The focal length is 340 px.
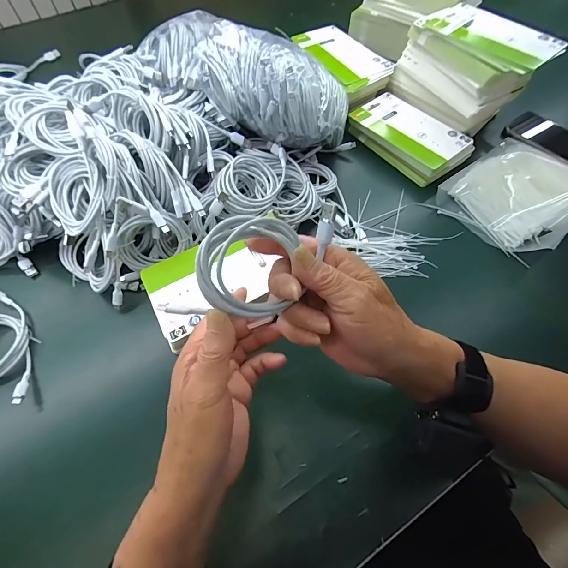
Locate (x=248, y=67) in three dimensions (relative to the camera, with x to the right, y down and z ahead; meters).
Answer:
(-0.046, -0.280, 0.431)

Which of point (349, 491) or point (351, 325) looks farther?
point (349, 491)

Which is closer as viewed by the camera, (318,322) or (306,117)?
(318,322)

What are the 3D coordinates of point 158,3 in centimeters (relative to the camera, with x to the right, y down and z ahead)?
(-34.7, -78.1, 92.7)

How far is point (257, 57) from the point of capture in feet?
1.374

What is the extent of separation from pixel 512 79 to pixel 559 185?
16.3 cm

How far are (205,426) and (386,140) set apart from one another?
0.494 metres

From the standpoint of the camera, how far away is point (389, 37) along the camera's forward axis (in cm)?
66.2

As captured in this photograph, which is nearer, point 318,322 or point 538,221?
point 318,322

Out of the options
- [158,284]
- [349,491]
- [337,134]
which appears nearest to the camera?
[349,491]

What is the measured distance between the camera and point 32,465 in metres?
0.367

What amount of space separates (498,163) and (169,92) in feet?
1.649

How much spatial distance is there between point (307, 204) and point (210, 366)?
306mm

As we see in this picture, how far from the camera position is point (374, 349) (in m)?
0.263

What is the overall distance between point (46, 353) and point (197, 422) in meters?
0.291

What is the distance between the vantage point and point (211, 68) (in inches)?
17.81

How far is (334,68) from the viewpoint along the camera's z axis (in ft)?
1.895

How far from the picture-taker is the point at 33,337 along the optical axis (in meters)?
0.415

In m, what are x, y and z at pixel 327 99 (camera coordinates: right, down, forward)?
(0.063, -0.264, 0.479)

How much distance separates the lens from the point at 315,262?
0.257 m

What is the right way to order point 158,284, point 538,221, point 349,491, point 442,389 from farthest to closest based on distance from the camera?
1. point 538,221
2. point 158,284
3. point 349,491
4. point 442,389

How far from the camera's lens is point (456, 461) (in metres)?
0.312

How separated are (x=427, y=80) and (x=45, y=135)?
1.853 feet
